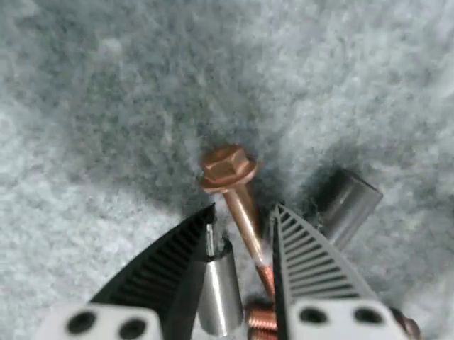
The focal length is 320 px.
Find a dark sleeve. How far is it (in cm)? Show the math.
Pixel: (347, 202)
Edge pixels: (319, 189), (362, 222)
Size in the image = sqrt((362 - 319)^2 + (222 - 189)^2) = 54 px
Real size ≈ 1.9 cm
Distance = focal length * real size / size in the image = 320 * 1.9 / 54 = 11.3 cm
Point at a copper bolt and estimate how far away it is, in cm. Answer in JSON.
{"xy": [246, 219], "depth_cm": 11.4}
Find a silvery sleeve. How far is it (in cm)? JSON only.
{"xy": [216, 287], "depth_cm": 11.3}
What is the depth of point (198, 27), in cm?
10.1
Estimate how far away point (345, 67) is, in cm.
10.9
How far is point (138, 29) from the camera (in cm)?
10.0
